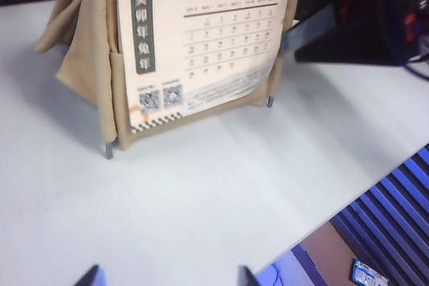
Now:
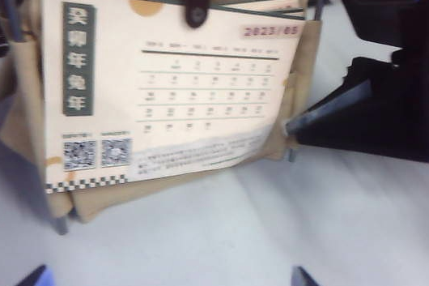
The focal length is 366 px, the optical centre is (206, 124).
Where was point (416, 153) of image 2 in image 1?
moved
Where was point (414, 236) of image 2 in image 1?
[291, 176]
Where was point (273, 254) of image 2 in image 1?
[171, 199]
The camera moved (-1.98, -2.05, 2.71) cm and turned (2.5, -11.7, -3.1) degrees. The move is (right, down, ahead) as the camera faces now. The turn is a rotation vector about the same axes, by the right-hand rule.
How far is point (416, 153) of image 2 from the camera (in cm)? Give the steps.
Match in image 1: it moved, so can't triangulate
Depth ≈ 22.1 cm
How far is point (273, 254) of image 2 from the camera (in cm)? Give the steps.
Match in image 1: (171, 199)
Lens distortion: small
With the camera's turn undone = (171, 199) rotated by (-2.5, 11.7, 3.1) degrees = (242, 216)
Parallax in y = 216 - 254 = -38 px
Pixels from centre = 216 - 124 = 92 px
Depth = (focal length · move down - pixels from centre · move ahead) / parallax = (366 · (-2.05) - 92 · 2.71) / (-38) = (-750.3 - 249.32) / (-38) = -999.62 / (-38) = 26.3 cm
